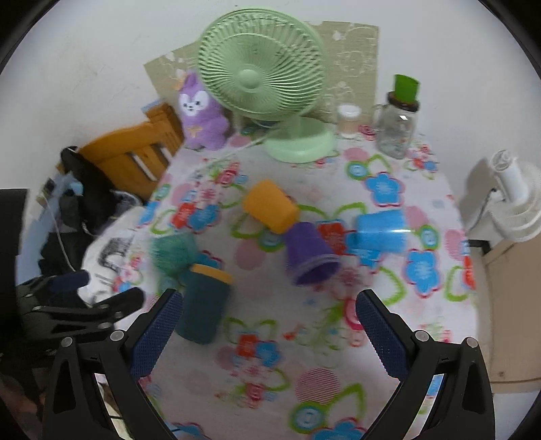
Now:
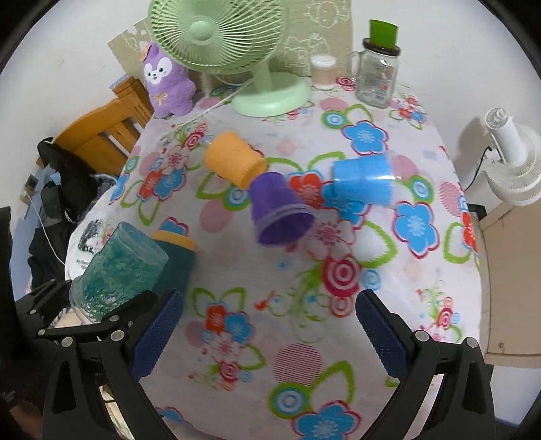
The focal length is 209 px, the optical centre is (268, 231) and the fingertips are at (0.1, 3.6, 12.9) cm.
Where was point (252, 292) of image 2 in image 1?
[281, 324]
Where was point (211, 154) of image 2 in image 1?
[250, 198]
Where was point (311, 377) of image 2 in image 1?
[328, 397]
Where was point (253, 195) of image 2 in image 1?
[289, 242]
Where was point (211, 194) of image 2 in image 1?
[246, 234]
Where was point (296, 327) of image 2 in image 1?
[318, 355]
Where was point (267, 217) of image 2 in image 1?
[304, 264]
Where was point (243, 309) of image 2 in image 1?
[272, 338]
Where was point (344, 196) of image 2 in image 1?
[364, 245]
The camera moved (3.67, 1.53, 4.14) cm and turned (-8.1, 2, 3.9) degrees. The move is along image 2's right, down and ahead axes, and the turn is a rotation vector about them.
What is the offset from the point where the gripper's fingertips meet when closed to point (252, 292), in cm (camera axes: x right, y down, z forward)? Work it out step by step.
Same point in image 1: (281, 324)
Lens distortion: too large to triangulate
Depth ≈ 25.0 cm
Right of the camera ≈ -2.1 cm
Down from the camera ≈ 7.5 cm
From the fingertips = (right, down, depth) − fingertips = (-2.1, 7.5, 25.0) − (0.1, 3.6, 12.9) = (-2.2, 3.9, 12.1) cm
If I closed now, would that point be between the fingertips? no
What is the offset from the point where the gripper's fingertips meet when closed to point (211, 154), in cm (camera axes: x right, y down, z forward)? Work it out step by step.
Same point in image 1: (250, 198)
Lens distortion: too large to triangulate
Depth ≈ 26.7 cm
Right of the camera ≈ -7.9 cm
Down from the camera ≈ -10.7 cm
From the fingertips = (right, down, depth) − fingertips = (-7.9, -10.7, 26.7) − (0.1, 3.6, 12.9) = (-8.0, -14.3, 13.8) cm
If I closed now, would that point be between the fingertips? no
